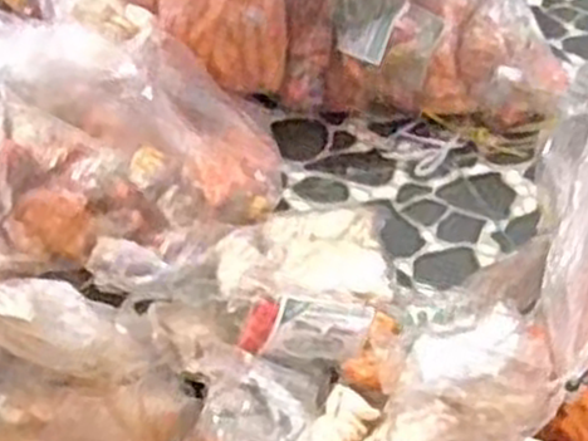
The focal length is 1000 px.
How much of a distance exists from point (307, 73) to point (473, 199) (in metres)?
0.259

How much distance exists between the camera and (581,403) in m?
0.831

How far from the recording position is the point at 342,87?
126.1 cm

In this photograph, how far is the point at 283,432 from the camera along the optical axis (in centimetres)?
84.2

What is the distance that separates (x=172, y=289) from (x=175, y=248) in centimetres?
5.2

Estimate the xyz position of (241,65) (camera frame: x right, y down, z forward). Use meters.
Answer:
(-0.058, -0.181, 1.205)

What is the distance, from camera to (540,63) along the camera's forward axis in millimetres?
1206

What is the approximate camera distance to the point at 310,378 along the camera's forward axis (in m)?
0.906

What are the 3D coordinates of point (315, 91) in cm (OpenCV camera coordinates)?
(3.1, -16.2, 126.9)

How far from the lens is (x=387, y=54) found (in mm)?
1198

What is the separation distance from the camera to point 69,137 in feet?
3.620

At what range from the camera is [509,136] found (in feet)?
4.154

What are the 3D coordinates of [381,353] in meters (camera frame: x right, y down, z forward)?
(0.079, 0.119, 0.880)

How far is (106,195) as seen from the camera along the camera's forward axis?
1.080m

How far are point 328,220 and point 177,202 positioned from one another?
0.507 ft
